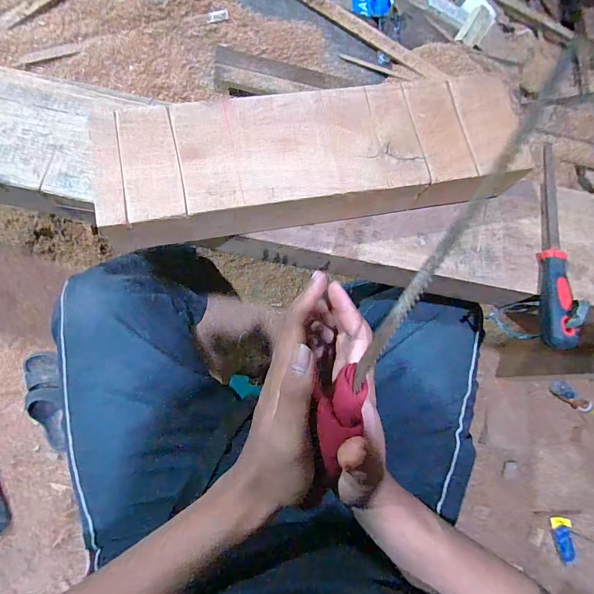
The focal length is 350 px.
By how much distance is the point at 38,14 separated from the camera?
724mm

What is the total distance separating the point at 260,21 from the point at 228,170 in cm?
67.6

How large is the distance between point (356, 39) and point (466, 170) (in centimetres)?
72.2

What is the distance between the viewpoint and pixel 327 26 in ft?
2.760

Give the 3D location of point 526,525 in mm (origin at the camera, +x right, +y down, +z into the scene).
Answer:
(670, 669, 1032)

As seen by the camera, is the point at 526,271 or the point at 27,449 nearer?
the point at 526,271

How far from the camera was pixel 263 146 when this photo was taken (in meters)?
0.336

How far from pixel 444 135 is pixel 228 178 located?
0.222 meters

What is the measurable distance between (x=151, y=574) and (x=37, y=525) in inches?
41.34

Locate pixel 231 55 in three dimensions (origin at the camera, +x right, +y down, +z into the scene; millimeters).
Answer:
(-144, -531, 777)

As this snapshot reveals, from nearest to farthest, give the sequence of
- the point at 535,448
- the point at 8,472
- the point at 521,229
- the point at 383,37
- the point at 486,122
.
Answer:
1. the point at 486,122
2. the point at 521,229
3. the point at 383,37
4. the point at 8,472
5. the point at 535,448

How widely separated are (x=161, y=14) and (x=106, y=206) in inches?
26.79

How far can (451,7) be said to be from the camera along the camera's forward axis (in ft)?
3.332

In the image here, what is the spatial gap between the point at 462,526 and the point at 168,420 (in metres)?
1.006

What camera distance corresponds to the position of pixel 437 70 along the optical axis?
0.909m

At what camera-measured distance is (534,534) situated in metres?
1.026

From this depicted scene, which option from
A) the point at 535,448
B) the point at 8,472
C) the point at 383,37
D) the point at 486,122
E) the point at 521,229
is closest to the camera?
the point at 486,122

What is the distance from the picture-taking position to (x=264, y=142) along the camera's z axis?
336 millimetres

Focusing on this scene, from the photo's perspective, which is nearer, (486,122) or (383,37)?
(486,122)

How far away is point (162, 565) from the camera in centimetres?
25.4

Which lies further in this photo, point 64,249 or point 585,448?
point 585,448

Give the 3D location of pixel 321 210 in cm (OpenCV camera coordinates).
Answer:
(2.4, -8.4, 34.6)

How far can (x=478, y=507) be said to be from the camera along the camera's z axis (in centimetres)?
103.6
